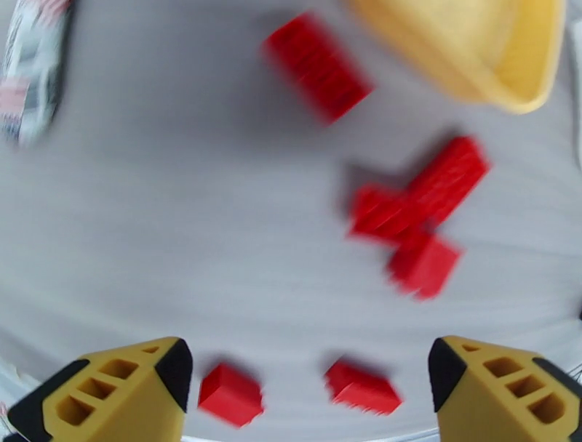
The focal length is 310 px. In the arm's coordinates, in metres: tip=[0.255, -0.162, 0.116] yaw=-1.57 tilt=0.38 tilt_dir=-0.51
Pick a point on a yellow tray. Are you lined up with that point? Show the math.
Yellow tray: pixel (489, 51)
Spot straight below the gripper: (270, 263)
Error right in the picture ≈ 0.185 m
Error up in the picture ≈ 0.173 m
Picture right, in the arm's axes = (cos(yaw), sin(yaw)) = (cos(-1.57), sin(-1.57)) = (0.001, -1.000)
Picture up, in the arm's axes = (-sin(yaw), cos(yaw)) = (1.000, 0.001)
Move = error right × picture right + error up × picture up = 0.185 × (0.001, -1.000) + 0.173 × (1.000, 0.001) = (0.173, -0.185) m
Target = tip + move = (0.255, -0.162) + (0.173, -0.185) = (0.428, -0.347) m
Distance to move = √(0.173² + (-0.185)²) = 0.253 m
Lined up (within 0.02 m)? 0.253 ≥ 0.02, so no
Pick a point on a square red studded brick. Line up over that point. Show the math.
Square red studded brick: pixel (354, 387)
Spot straight below the gripper: (270, 263)
Error right in the picture ≈ 0.054 m
Error up in the picture ≈ -0.093 m
Picture right, in the arm's axes = (cos(yaw), sin(yaw)) = (cos(-1.57), sin(-1.57)) = (0.001, -1.000)
Picture up, in the arm's axes = (-sin(yaw), cos(yaw)) = (1.000, 0.001)
Move = error right × picture right + error up × picture up = 0.054 × (0.001, -1.000) + (-0.093) × (1.000, 0.001) = (-0.093, -0.054) m
Target = tip + move = (0.255, -0.162) + (-0.093, -0.054) = (0.162, -0.216) m
Distance to move = √((-0.093)² + (-0.054)²) = 0.108 m
Lined up before moving (within 0.02 m)? 0.108 ≥ 0.02, so no
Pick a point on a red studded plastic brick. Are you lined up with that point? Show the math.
Red studded plastic brick: pixel (231, 396)
Spot straight below the gripper: (270, 263)
Error right in the picture ≈ -0.034 m
Error up in the picture ≈ -0.090 m
Picture right, in the arm's axes = (cos(yaw), sin(yaw)) = (cos(-1.57), sin(-1.57)) = (0.001, -1.000)
Picture up, in the arm's axes = (-sin(yaw), cos(yaw)) = (1.000, 0.001)
Move = error right × picture right + error up × picture up = -0.034 × (0.001, -1.000) + (-0.090) × (1.000, 0.001) = (-0.090, 0.034) m
Target = tip + move = (0.255, -0.162) + (-0.090, 0.034) = (0.165, -0.128) m
Distance to move = √((-0.090)² + 0.034²) = 0.096 m
Lined up (within 0.02 m)? 0.096 ≥ 0.02, so no
